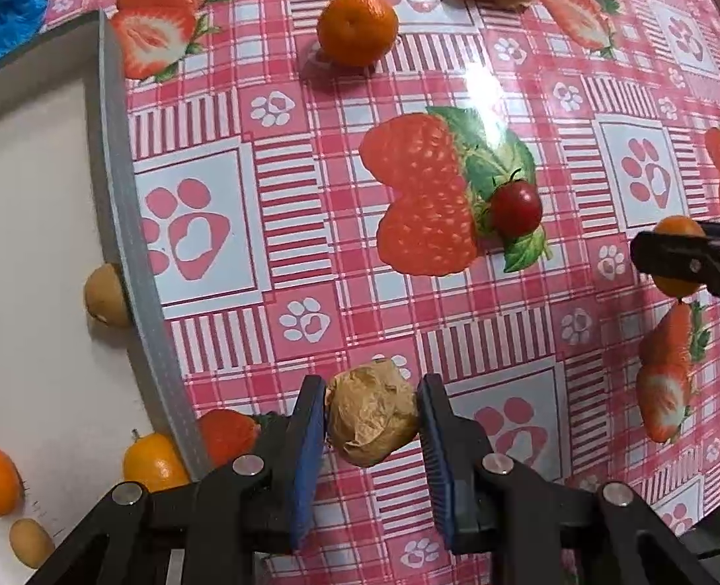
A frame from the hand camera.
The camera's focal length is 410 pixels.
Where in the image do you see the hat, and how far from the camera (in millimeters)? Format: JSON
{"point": null, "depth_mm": null}
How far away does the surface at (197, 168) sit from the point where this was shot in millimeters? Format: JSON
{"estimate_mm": 159}
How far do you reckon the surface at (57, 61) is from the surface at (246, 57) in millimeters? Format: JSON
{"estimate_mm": 102}
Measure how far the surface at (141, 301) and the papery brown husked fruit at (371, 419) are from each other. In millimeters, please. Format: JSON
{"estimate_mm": 89}
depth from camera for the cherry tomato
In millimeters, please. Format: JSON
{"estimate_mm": 157}
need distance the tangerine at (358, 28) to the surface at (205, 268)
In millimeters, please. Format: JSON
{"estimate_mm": 117}
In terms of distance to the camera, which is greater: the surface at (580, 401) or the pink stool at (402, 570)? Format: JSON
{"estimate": null}
